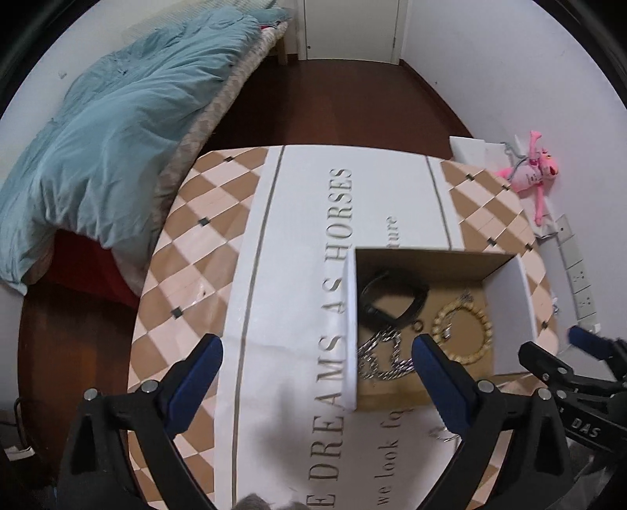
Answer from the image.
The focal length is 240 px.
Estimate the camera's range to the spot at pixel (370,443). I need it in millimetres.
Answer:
It's 179 millimetres away.
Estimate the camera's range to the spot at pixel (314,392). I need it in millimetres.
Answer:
It's 203 millimetres away.
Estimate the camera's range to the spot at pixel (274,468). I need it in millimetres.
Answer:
It's 168 millimetres away.
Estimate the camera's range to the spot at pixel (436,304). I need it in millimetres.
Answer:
It's 232 millimetres away.
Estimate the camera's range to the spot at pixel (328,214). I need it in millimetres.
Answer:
It's 284 millimetres away.
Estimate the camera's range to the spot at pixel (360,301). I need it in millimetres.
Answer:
It's 199 millimetres away.
